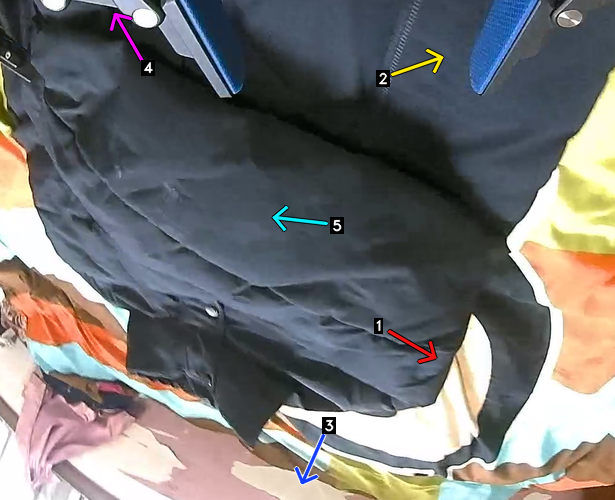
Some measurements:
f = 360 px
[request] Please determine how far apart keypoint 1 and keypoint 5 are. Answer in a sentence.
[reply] The straight-line distance between keypoint 1 and keypoint 5 is 186 mm.
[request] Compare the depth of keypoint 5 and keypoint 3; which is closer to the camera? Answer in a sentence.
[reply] Of the two, keypoint 5 and keypoint 3, the one nearest the camera is keypoint 5.
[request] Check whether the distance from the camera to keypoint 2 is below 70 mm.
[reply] no
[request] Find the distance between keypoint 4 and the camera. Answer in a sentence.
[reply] In this image, the depth of keypoint 4 is roughly 168 mm.
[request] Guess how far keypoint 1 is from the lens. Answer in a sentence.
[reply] Relative to the camera, keypoint 1 sits at a depth of 285 mm.
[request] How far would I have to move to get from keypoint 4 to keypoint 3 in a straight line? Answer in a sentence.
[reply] The Euclidean distance from keypoint 4 to keypoint 3 measures 1195 mm.
